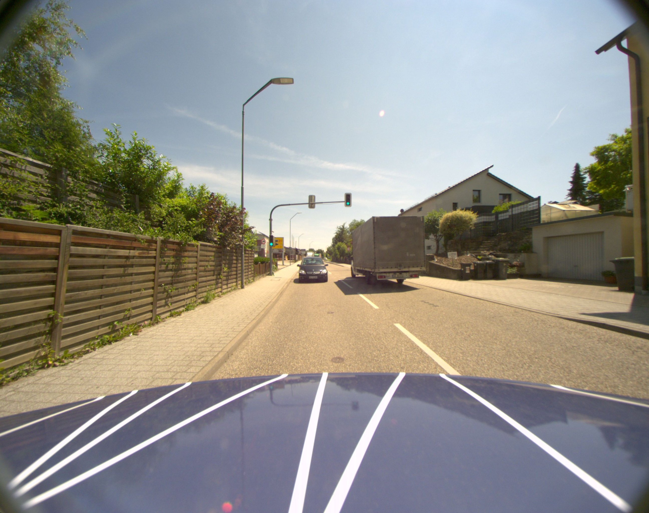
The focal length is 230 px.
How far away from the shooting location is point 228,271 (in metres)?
9.18

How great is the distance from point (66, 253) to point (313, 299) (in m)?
6.74

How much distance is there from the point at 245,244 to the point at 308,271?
4.96 metres

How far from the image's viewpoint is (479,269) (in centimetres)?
1168

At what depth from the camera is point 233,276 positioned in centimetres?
965

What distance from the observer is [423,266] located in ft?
30.8

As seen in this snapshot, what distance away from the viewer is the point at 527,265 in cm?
1226

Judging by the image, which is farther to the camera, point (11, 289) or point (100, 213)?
point (100, 213)

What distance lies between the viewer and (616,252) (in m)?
9.10

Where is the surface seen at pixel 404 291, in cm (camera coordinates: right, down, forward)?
(352, 145, 1020)

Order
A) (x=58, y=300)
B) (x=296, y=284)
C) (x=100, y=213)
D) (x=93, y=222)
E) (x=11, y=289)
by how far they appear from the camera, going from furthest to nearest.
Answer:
(x=296, y=284)
(x=100, y=213)
(x=93, y=222)
(x=58, y=300)
(x=11, y=289)

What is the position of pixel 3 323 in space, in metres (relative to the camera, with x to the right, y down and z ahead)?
(-3.52, 0.70, 2.49)

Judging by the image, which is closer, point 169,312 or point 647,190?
point 169,312

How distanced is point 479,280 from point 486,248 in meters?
5.75

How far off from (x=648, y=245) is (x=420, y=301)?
6361mm

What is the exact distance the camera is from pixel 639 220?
6.72 meters

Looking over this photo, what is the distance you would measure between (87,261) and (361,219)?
73.0 metres

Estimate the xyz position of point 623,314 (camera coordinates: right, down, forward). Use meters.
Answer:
(6.84, 1.26, 5.23)

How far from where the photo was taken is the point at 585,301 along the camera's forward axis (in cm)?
657

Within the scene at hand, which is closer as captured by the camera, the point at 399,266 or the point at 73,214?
the point at 73,214

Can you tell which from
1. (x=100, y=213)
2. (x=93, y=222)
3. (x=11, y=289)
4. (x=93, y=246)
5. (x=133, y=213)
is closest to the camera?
(x=11, y=289)

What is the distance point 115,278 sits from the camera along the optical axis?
152 inches

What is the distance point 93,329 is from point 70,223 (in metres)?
2.11
